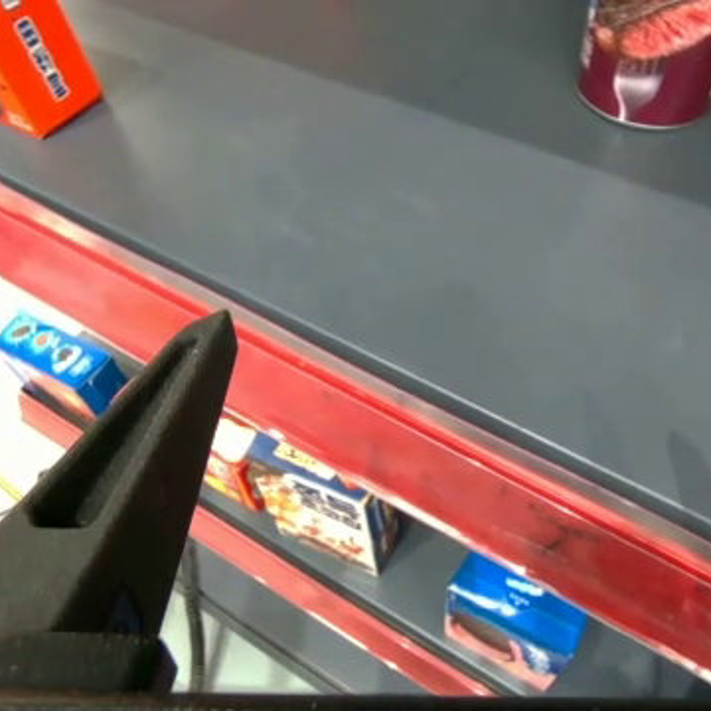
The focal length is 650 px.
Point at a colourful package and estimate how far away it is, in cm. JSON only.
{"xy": [512, 621], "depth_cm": 45.3}
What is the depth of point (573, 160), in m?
0.322
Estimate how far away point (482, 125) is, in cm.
33.7
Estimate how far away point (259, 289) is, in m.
0.269
